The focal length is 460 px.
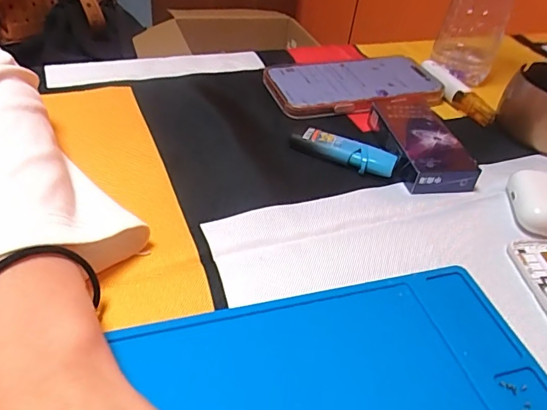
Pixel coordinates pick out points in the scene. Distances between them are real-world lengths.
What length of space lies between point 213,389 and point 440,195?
0.212 m

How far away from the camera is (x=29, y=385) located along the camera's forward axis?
6.58 inches

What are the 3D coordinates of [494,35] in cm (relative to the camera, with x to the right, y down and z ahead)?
(23.5, -18.1, 48.8)

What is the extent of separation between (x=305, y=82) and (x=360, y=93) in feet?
0.172

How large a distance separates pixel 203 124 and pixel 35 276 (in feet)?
0.697

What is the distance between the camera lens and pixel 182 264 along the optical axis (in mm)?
267

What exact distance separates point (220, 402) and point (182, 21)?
956 mm

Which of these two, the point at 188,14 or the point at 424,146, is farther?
the point at 188,14

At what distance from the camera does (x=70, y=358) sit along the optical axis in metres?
0.176

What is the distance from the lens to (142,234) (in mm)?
263

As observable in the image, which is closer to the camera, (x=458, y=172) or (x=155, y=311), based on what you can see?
(x=155, y=311)

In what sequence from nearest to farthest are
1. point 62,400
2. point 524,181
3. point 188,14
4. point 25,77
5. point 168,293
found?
point 62,400
point 168,293
point 25,77
point 524,181
point 188,14

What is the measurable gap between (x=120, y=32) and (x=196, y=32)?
19.8 centimetres

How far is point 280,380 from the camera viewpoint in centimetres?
23.9

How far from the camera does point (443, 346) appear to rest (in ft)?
0.789

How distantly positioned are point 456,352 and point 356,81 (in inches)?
11.19

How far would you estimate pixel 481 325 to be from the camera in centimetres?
25.1

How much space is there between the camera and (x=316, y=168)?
0.354 meters

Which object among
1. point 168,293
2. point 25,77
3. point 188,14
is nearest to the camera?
point 168,293

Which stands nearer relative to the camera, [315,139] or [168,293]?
[168,293]

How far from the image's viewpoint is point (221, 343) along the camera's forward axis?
9.33 inches

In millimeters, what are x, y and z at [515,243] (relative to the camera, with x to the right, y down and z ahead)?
(159, 25, 301)

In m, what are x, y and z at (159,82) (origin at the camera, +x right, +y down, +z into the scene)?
(-0.107, -0.115, 0.428)
